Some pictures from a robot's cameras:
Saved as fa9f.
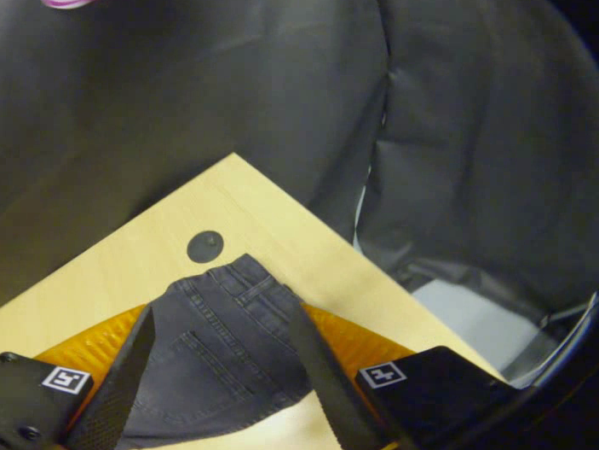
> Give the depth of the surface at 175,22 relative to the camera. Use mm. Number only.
231
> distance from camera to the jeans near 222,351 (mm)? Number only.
262
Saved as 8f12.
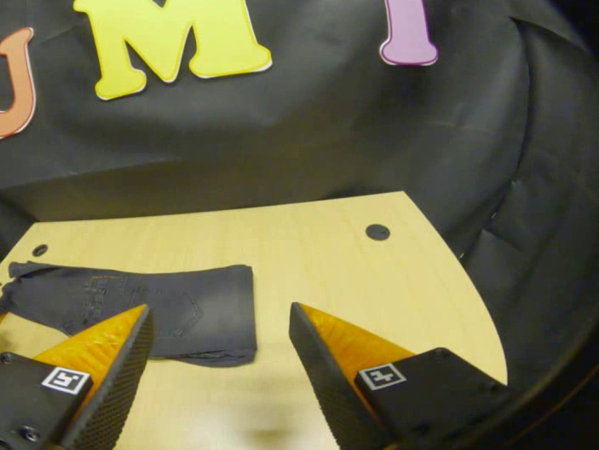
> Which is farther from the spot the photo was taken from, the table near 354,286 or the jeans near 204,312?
table
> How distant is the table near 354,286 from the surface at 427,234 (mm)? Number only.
223
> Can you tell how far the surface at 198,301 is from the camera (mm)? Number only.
402
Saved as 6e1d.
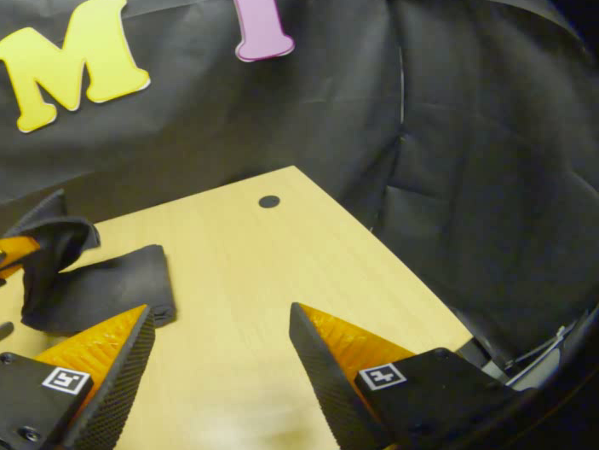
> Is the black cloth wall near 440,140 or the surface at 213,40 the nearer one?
surface at 213,40
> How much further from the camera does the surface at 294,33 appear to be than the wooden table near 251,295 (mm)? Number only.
76
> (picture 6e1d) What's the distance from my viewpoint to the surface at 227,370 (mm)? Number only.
336
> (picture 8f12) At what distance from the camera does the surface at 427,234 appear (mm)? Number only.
553
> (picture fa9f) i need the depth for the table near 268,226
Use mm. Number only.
362
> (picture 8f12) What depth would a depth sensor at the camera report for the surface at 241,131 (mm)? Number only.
490
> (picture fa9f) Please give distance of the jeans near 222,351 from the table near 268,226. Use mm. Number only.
186
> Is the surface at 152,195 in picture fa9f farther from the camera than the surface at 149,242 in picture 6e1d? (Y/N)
N
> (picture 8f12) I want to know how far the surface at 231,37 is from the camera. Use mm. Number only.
367
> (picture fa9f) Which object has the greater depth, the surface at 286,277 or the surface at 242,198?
surface at 242,198
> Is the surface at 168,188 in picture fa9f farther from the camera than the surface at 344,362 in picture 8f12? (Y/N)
Y
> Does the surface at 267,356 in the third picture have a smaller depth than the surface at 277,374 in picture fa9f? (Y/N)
N
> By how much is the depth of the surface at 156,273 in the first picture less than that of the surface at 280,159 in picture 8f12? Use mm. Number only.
219
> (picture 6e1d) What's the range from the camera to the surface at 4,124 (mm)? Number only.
325
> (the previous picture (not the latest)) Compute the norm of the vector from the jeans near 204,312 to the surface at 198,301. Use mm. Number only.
23
